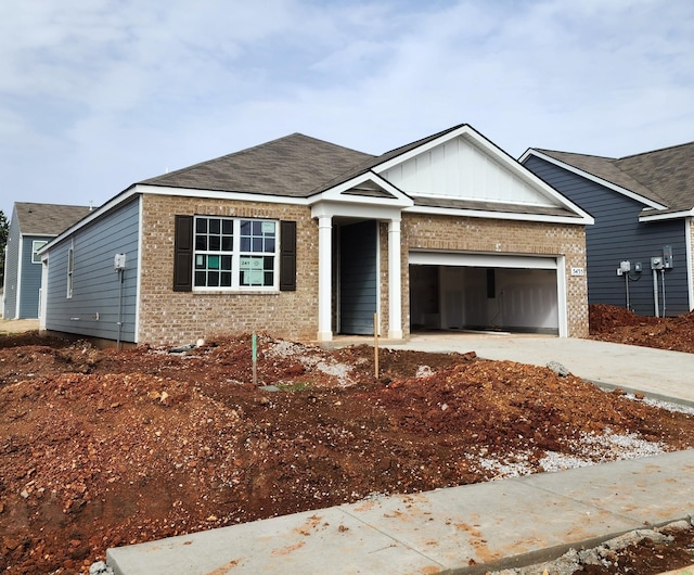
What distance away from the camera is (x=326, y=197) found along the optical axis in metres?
13.6

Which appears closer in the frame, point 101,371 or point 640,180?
point 101,371

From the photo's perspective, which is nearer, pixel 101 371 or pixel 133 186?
pixel 101 371

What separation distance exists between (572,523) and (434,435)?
2244 mm

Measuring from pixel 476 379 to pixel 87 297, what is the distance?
13.4 meters

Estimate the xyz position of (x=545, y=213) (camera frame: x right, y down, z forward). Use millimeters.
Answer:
(5792, -2162, 17453)

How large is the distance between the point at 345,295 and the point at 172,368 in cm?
739

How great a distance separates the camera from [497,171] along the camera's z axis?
1730cm

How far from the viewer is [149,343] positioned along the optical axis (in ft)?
40.8

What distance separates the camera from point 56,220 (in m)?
37.8

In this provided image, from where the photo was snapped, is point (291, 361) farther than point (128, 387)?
Yes

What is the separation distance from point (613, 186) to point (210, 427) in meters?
19.3

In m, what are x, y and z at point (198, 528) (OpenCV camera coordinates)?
(-0.95, 1.55, 3.84)

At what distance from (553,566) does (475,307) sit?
19.6 metres

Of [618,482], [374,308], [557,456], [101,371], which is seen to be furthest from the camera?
[374,308]

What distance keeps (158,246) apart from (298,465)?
29.8 ft

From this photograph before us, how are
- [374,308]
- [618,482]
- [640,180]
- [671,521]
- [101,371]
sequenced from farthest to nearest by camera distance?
[640,180] → [374,308] → [101,371] → [618,482] → [671,521]

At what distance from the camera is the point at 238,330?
13.3m

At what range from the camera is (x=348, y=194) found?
13859 mm

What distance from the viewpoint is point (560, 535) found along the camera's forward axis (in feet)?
11.6

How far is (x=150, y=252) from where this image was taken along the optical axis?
12.6 meters

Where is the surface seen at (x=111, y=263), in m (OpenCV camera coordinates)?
(-5.77, -0.60, 14.68)

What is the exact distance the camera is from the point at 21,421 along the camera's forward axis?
5023 mm
